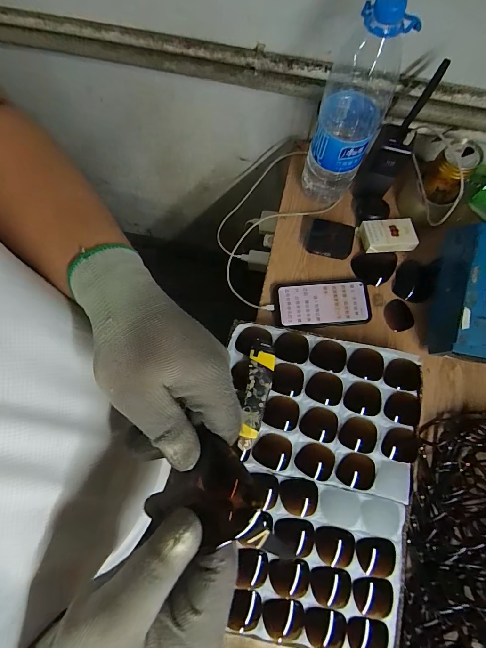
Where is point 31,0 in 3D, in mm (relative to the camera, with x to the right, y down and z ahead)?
(-370, -565, 564)

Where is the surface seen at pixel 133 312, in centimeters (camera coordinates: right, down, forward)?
(-6.7, -0.7, 19.9)

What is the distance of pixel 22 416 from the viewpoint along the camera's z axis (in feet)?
0.627

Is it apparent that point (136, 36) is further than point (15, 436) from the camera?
Yes

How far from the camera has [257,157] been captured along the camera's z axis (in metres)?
0.746

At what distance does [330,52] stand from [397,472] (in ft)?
2.111

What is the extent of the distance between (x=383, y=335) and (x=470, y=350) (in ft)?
0.434

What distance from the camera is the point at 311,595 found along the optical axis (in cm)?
43.9

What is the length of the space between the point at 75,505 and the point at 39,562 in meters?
0.038

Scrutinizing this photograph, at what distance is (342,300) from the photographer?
568mm

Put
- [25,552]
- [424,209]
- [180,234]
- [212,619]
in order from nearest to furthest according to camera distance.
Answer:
[212,619] < [25,552] < [424,209] < [180,234]

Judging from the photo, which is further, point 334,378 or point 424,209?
point 424,209

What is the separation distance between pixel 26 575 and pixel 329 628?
17.22 inches

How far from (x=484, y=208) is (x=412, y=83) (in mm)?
290

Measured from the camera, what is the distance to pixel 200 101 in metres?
0.607

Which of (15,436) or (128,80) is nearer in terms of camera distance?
(15,436)

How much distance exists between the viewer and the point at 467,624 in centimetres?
40.7

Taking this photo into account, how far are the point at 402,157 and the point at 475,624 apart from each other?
659mm

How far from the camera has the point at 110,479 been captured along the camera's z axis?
0.832 feet

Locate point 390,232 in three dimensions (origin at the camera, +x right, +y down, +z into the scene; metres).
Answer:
(0.264, -0.164, 0.580)

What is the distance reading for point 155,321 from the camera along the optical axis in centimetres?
19.7

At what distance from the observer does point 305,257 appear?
594mm

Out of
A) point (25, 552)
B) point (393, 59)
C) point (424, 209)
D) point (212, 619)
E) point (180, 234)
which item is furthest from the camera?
point (180, 234)
